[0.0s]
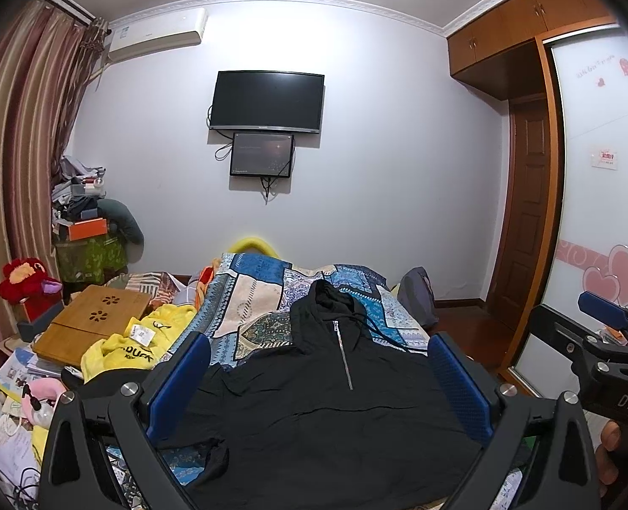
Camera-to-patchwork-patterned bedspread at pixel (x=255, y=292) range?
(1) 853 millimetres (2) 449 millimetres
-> 1
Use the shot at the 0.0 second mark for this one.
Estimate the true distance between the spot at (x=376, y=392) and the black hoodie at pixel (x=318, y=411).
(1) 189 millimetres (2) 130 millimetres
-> 2
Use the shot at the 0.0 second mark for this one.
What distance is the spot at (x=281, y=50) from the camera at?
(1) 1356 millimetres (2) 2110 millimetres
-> 1
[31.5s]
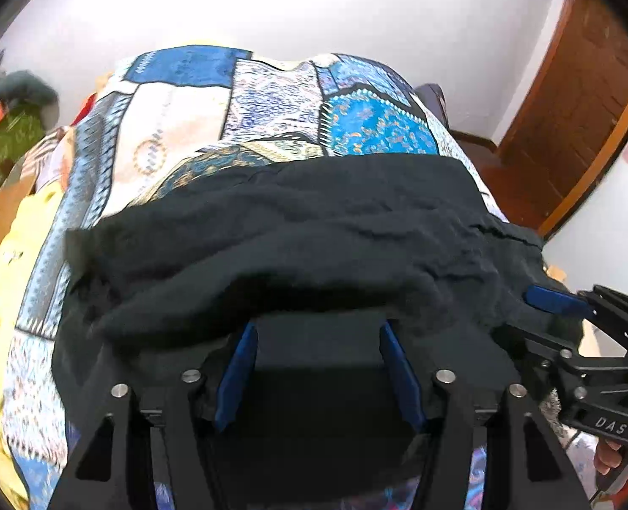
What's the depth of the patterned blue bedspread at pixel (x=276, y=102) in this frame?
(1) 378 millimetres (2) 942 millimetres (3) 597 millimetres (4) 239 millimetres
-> 1
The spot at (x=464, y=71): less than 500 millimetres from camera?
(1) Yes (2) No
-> 2
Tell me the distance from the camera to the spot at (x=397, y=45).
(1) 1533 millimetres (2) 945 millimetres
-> 2
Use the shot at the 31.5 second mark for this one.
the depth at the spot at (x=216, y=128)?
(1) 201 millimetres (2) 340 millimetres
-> 2
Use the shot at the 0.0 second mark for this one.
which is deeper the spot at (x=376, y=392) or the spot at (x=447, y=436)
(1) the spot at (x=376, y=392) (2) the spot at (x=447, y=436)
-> 1
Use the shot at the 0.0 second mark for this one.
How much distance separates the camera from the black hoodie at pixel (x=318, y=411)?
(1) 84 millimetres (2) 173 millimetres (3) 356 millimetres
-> 3
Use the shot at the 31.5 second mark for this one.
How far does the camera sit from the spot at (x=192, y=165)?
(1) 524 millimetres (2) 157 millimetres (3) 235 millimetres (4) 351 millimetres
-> 3
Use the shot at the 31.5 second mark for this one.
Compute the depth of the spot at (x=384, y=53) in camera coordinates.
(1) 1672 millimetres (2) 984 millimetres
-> 2
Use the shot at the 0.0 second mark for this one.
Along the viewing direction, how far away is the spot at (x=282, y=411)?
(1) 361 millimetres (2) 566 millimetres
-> 1
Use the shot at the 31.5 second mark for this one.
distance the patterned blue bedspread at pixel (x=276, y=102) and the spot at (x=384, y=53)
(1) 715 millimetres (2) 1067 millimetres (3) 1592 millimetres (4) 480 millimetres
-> 2
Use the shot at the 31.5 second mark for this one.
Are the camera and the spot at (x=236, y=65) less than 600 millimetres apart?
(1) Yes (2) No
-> 1
